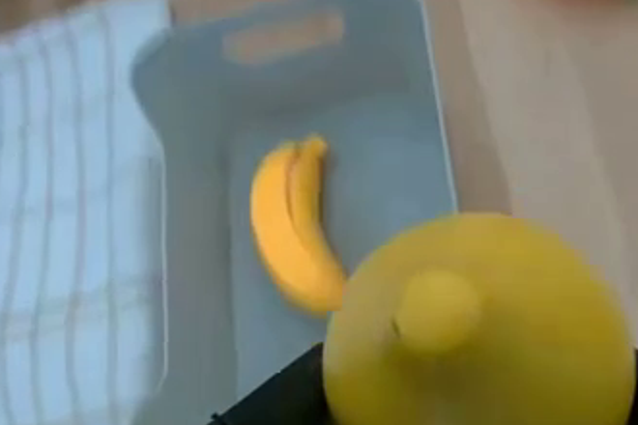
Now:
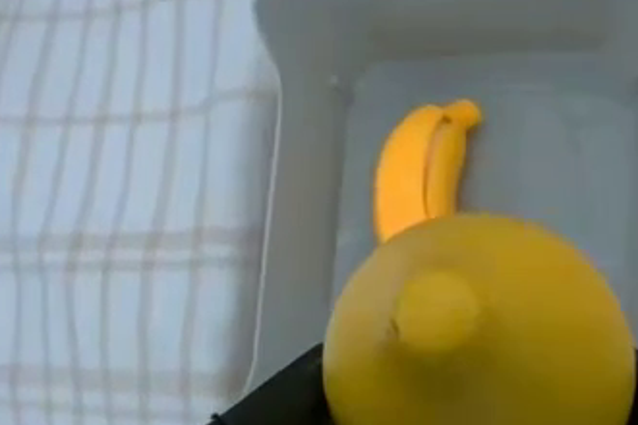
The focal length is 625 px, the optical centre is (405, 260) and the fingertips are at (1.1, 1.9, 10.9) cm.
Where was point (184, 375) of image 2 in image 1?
[113, 409]
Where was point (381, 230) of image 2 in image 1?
[267, 259]
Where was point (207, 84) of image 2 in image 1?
[107, 166]
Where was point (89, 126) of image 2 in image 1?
[8, 221]
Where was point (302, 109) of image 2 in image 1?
[185, 168]
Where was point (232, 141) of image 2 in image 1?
[132, 207]
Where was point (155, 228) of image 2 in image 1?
[73, 291]
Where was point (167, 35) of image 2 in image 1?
[69, 136]
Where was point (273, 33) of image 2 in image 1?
[152, 107]
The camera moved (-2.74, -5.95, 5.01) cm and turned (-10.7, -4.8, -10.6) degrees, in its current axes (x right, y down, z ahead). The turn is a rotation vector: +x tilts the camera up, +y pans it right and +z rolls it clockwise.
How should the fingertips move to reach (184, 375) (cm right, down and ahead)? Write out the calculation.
In image 1: (113, 409)
Lens distortion: small
Corrected for the turn = (113, 409) rotated by (10.7, 4.8, 10.6) degrees = (169, 239)
Parallax in y = 239 - 375 = -136 px
Pixels from centre = 239 - 260 = -21 px
Depth = (focal length * move down - pixels from centre * move ahead) / parallax = (625 * (-5.95) - (-21) * 5.01) / (-136) = (-3718.75 - (-105.21)) / (-136) = -3613.54 / (-136) = 26.6 cm
Right of the camera = (x - centre x) * depth / focal length = (184 - 405) * 26.6 / 625 = -9.4 cm
Down from the camera = (y - centre y) * depth / focal length = (375 - 260) * 26.6 / 625 = 4.9 cm
Offset = (right, down, depth) - fingertips = (-9.4, 4.9, 26.6) - (1.1, 1.9, 10.9) = (-10.5, 3.0, 15.7) cm
If I closed now, would that point be between the fingertips? no
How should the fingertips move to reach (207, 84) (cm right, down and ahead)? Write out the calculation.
In image 1: (107, 166)
Lens distortion: small
Corrected for the turn = (107, 166) rotated by (10.7, 4.8, 10.6) degrees = (188, -3)
Parallax in y = -3 - 84 = -87 px
Pixels from centre = -3 - 260 = -263 px
Depth = (focal length * move down - pixels from centre * move ahead) / parallax = (625 * (-5.95) - (-263) * 5.01) / (-87) = (-3718.75 - (-1317.63)) / (-87) = -2401.12 / (-87) = 27.6 cm
Right of the camera = (x - centre x) * depth / focal length = (207 - 405) * 27.6 / 625 = -8.7 cm
Down from the camera = (y - centre y) * depth / focal length = (84 - 260) * 27.6 / 625 = -7.8 cm
Offset = (right, down, depth) - fingertips = (-8.7, -7.8, 27.6) - (1.1, 1.9, 10.9) = (-9.8, -9.7, 16.7) cm
If I closed now, would that point be between the fingertips? no
